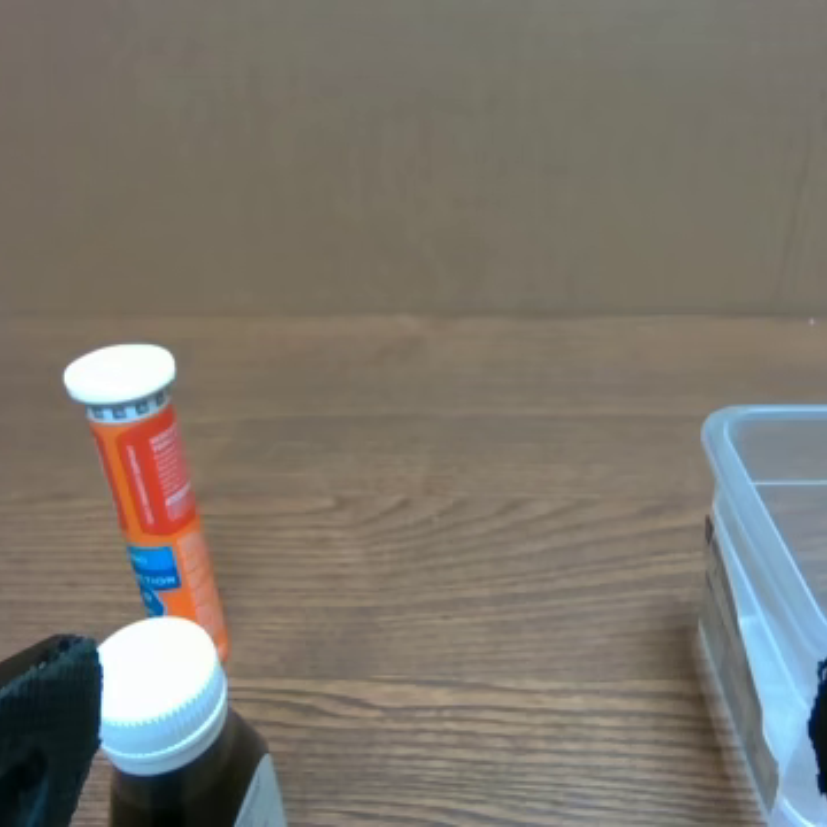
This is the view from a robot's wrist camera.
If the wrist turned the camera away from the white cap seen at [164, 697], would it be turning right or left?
right
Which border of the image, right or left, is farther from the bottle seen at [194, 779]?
right
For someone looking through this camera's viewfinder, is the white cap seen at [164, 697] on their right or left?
left
